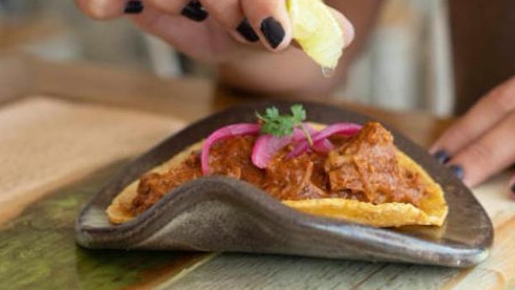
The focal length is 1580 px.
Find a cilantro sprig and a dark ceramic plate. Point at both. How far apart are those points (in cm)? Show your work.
Cilantro sprig: pixel (284, 121), depth ≈ 66.4 cm
Dark ceramic plate: pixel (273, 220), depth ≈ 59.0 cm
Difference across the image ≈ 3.5 cm
Depth difference = 66.4 - 59.0 = 7.4 cm
Total distance = √(difference across the image² + depth difference²) = √(3.5² + 7.4²) = 8.2 cm
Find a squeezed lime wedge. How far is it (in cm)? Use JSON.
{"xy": [316, 30], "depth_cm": 67.9}
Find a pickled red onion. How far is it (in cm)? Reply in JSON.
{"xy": [221, 136], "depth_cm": 68.4}
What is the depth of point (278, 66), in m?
0.90
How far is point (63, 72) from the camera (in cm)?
93.5
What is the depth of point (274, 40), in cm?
66.2
